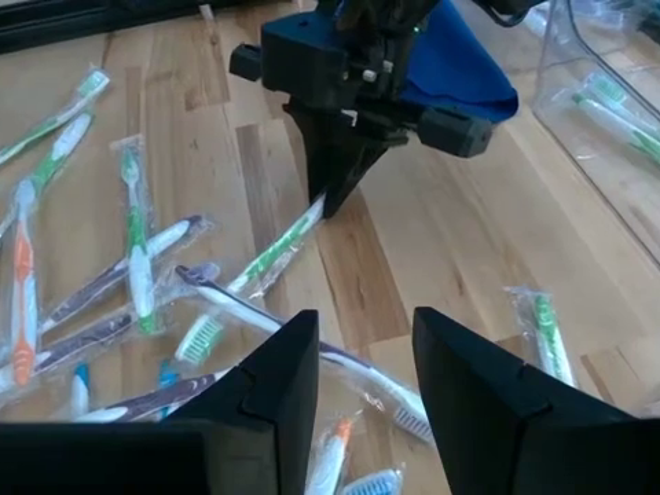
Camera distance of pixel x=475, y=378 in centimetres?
7 centimeters

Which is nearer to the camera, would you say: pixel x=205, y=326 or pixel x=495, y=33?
pixel x=205, y=326

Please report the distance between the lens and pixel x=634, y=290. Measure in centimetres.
28 centimeters

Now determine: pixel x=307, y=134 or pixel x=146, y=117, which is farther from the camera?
pixel x=146, y=117

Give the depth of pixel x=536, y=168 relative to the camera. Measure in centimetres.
34 centimeters

